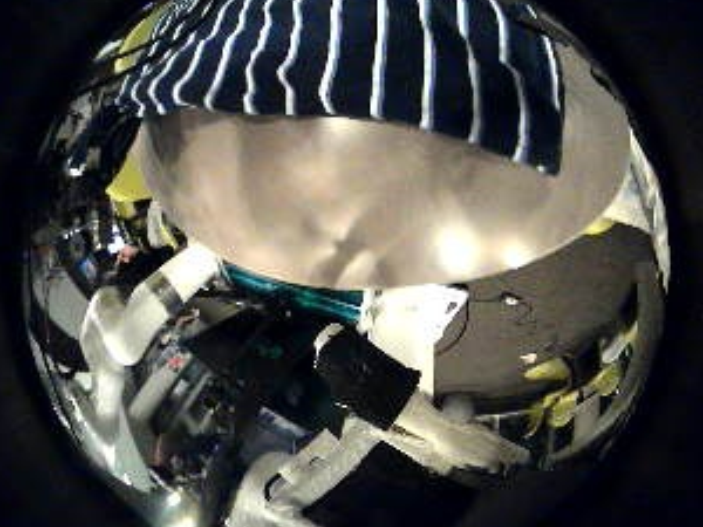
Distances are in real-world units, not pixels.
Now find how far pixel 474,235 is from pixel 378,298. The Euclidean distance from pixel 378,298 to pixel 474,235 measures 0.171 meters.
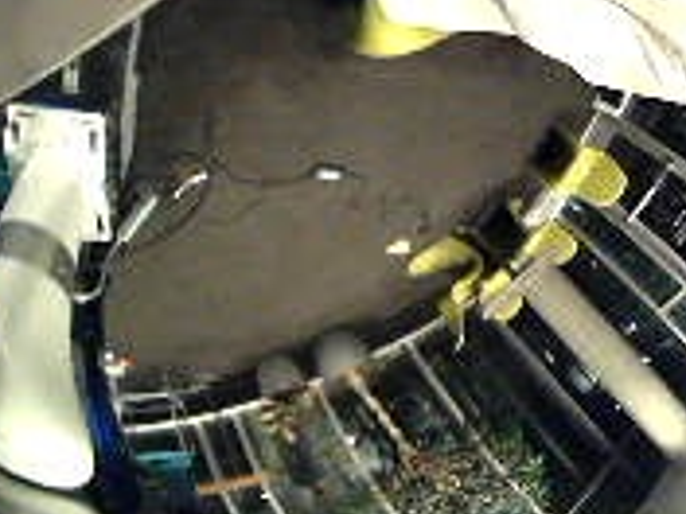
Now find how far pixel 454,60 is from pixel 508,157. The Euclidean distance from pixel 508,157 to pixel 454,60 measures 1.216 meters.
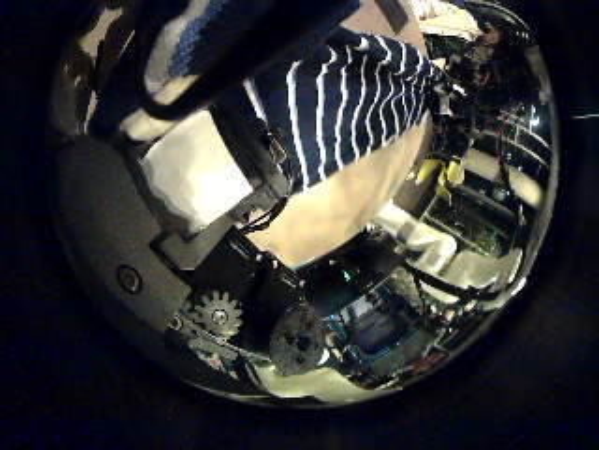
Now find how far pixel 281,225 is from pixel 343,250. The Euclidean distance from pixel 343,250 to pixel 281,225 measures 0.384 meters.
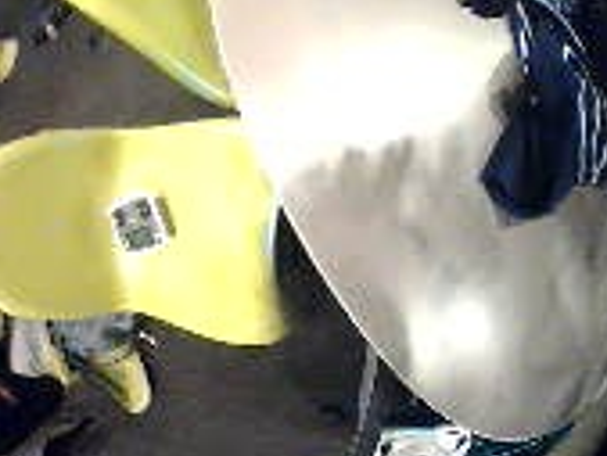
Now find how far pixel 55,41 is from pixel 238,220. The Euclidean distance from pixel 238,220 to pixel 55,41 measures 1.854 meters.
